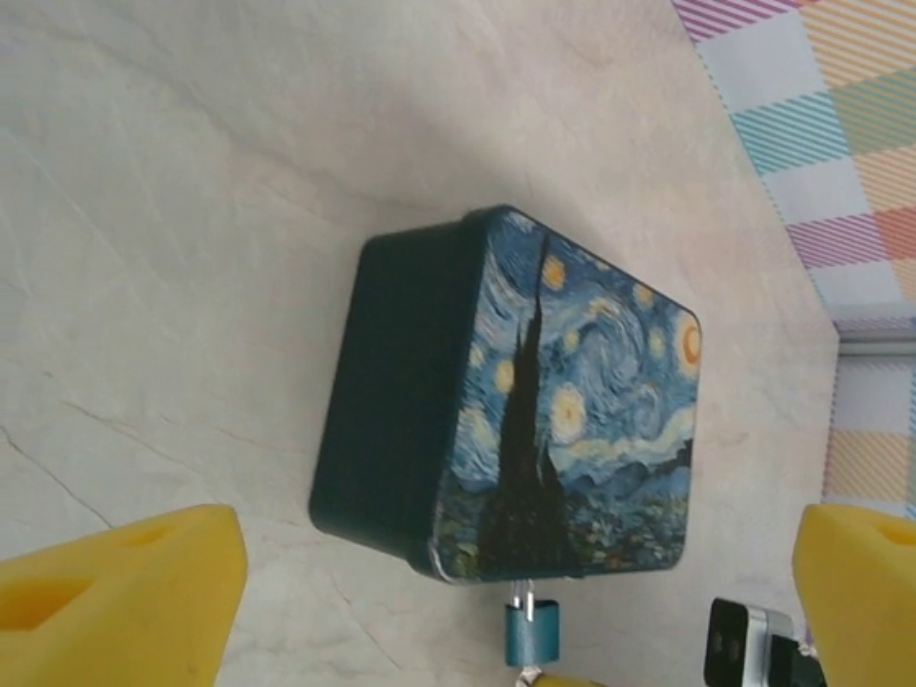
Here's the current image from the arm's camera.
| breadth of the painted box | 126 millimeters |
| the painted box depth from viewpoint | 225 millimeters |
